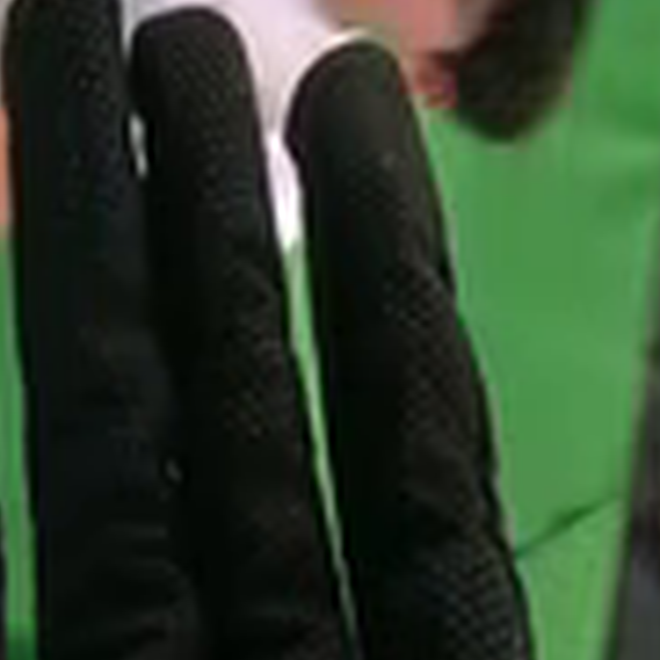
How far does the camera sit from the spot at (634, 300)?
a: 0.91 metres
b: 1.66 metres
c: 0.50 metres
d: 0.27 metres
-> b
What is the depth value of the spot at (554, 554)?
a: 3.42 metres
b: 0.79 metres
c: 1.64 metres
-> c
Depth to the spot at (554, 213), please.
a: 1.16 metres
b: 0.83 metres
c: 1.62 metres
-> c
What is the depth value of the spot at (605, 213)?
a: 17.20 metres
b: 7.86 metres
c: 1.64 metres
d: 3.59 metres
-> c
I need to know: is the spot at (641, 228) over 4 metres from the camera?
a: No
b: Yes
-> a
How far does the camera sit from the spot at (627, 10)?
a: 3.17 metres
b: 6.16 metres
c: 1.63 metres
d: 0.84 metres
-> c
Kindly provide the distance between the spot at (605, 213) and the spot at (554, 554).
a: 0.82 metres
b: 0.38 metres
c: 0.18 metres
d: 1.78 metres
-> b
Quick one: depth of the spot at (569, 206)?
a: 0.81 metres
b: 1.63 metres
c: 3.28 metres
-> b
